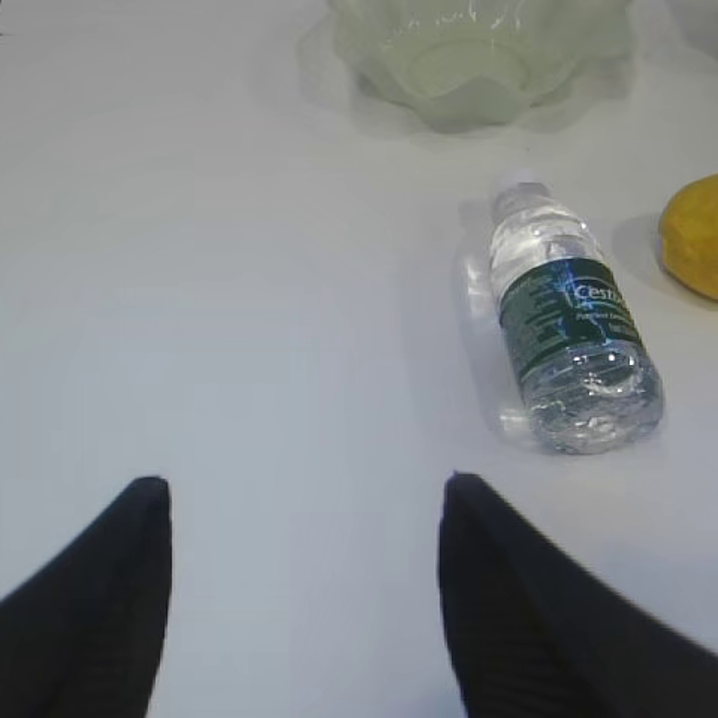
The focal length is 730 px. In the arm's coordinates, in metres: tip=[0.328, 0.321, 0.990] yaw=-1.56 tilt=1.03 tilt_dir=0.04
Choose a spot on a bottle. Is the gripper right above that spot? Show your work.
Bottle: pixel (591, 388)
Spot straight below the gripper: below the image
Offset right in the image ≈ 0.126 m
Offset up in the image ≈ 0.141 m
Image right, in the arm's axes = (cos(yaw), sin(yaw)) = (cos(-1.56), sin(-1.56)) = (0.011, -1.000)
Image up, in the arm's axes = (-sin(yaw), cos(yaw)) = (1.000, 0.011)
Move = offset right × image right + offset up × image up = 0.126 × (0.011, -1.000) + 0.141 × (1.000, 0.011) = (0.142, -0.124) m
Target = tip + move = (0.328, 0.321) + (0.142, -0.124) = (0.470, 0.197) m
Length of the move = √(0.142² + (-0.124)²) = 0.189 m
Lined up (within 0.02 m)? 0.189 ≥ 0.02, so no
